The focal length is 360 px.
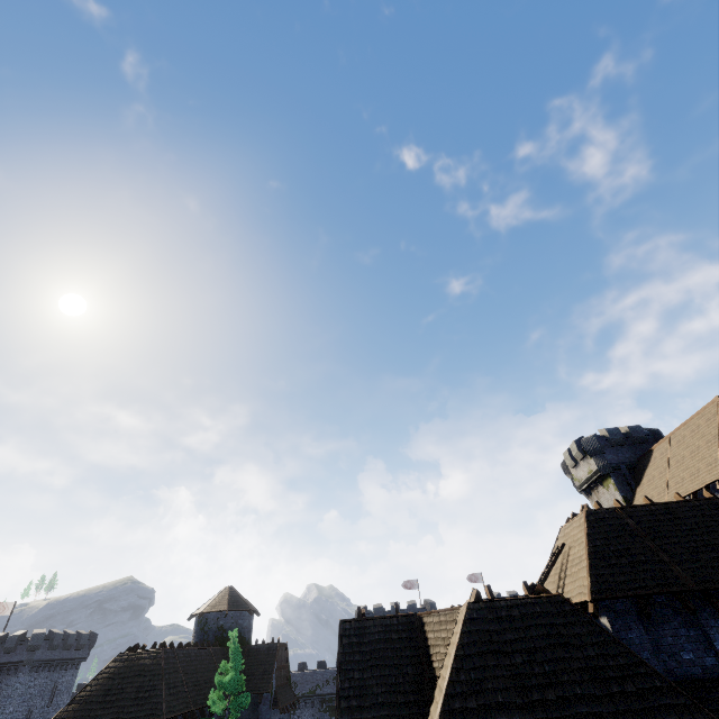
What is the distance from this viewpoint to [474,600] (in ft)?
38.2

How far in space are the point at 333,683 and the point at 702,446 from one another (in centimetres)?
5492

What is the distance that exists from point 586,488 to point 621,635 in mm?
31700

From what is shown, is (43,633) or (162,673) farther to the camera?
(43,633)

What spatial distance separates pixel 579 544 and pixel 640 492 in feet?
78.8

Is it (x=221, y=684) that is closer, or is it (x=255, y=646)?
(x=221, y=684)

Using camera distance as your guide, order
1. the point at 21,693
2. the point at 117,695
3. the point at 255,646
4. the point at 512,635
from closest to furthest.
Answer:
the point at 512,635
the point at 117,695
the point at 255,646
the point at 21,693

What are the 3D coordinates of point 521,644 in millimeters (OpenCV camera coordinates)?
(4618, 8101, 10227)

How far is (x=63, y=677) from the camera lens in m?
49.1

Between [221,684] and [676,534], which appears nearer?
[676,534]

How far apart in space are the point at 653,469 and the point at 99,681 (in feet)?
145

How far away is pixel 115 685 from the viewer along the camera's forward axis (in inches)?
868

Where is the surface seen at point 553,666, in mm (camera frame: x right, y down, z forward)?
(5184, 8220, 9617)

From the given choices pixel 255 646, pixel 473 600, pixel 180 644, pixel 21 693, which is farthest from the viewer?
pixel 21 693

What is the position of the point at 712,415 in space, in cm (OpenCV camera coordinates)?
(2545, 400, 2589)

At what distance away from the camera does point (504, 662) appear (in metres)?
9.84

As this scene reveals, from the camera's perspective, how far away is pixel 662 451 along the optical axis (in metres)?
31.0

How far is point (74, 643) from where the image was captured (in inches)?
2003

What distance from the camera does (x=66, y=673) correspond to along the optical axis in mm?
49688

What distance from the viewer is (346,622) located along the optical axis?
13.9m

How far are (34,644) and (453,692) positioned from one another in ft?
205

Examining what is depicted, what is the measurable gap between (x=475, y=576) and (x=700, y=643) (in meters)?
59.2

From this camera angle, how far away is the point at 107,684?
2217cm
